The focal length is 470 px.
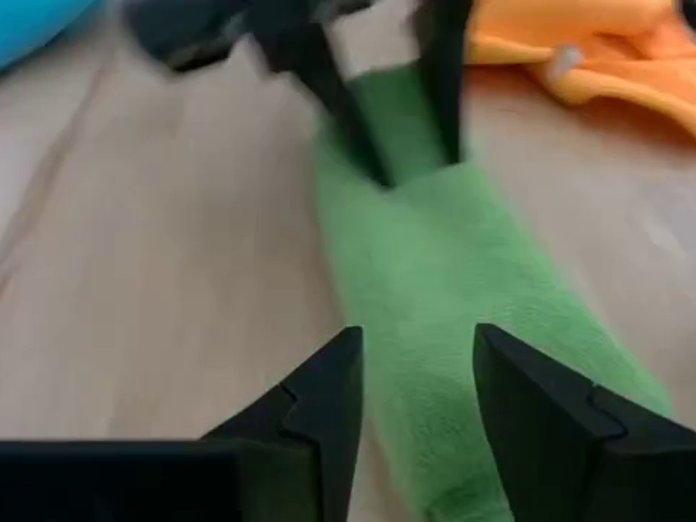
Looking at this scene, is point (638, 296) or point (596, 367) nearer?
point (596, 367)

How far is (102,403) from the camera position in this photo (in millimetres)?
150

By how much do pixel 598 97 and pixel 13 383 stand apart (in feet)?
1.182

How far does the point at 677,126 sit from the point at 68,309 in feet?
1.199

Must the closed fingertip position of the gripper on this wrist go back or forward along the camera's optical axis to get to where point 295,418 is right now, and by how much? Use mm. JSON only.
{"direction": "back", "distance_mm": 45}

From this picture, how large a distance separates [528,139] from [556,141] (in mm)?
19

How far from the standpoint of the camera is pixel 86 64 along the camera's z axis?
282mm

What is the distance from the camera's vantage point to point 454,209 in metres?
0.186

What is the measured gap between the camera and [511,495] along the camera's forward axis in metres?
0.083

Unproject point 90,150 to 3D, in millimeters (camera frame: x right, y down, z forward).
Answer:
(-123, -53, 231)

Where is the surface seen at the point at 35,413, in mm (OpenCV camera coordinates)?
(-95, 47, 147)

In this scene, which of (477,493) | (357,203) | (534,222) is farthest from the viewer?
(534,222)

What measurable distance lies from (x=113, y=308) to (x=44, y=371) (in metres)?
0.029

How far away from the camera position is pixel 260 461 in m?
0.039

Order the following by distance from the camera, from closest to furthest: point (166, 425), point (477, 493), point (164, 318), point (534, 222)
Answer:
point (477, 493) < point (166, 425) < point (164, 318) < point (534, 222)

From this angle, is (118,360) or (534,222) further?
(534,222)

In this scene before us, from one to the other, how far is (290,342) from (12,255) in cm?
11.4

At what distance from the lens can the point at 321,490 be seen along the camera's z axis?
0.204ft

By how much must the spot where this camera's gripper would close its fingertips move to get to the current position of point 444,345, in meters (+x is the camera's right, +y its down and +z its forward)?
(0.014, 0.007, 0.035)

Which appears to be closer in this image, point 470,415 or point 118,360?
point 470,415

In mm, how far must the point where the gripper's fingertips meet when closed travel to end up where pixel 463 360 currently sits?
37

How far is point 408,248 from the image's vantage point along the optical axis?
175 mm

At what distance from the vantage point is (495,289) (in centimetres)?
15.7

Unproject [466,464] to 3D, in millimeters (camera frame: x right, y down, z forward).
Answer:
(31, 53, 119)

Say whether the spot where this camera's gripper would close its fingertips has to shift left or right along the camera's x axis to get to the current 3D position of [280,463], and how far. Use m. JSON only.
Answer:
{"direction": "left", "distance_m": 0.023}

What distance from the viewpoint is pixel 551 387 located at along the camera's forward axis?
71mm

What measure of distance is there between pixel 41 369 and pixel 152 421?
0.042m
